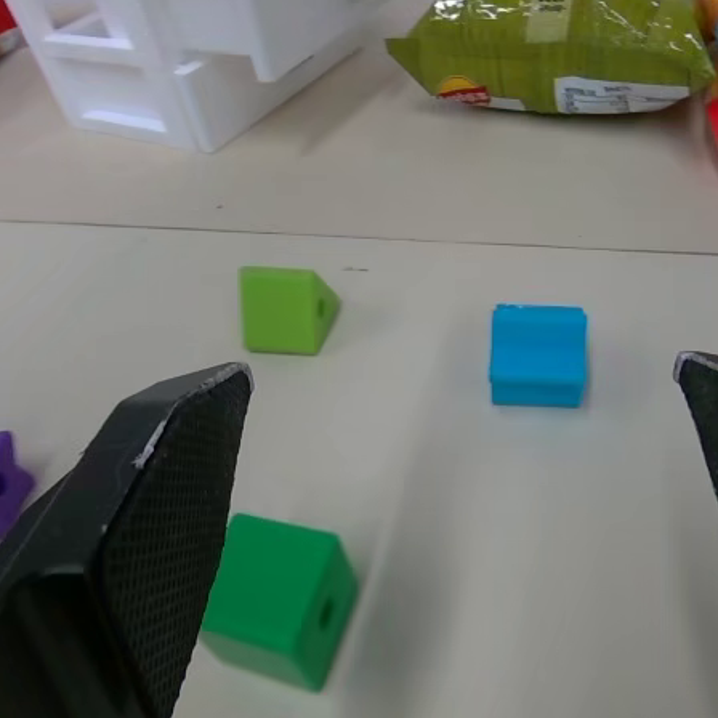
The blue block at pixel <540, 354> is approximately 2.9 centimetres in width.
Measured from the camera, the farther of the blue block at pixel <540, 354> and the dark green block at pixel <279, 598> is the blue block.
